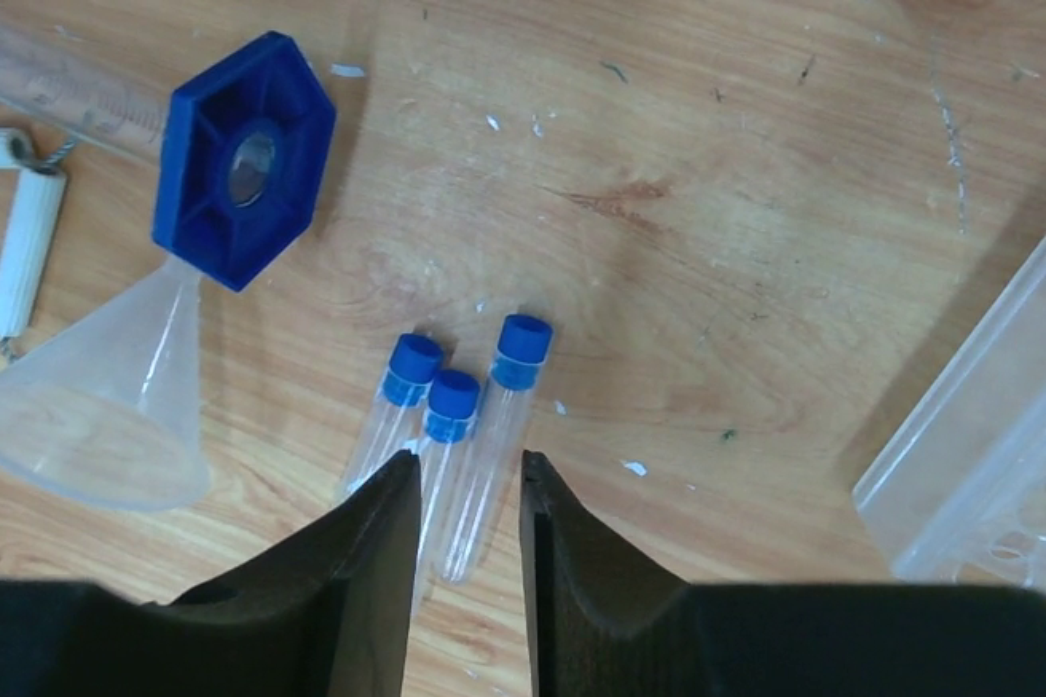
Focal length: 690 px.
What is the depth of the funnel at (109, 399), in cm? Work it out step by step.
True span: about 6.5 cm
Opposite edges: (66, 329), (175, 506)
Span in the image = sqrt((175 - 66)^2 + (506 - 329)^2) = 208 px
Distance = focal length * true span / span in the image = 690 * 6.5 / 208 = 21.6 cm
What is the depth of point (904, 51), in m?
0.142
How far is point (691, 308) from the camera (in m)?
0.169
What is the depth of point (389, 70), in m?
0.165
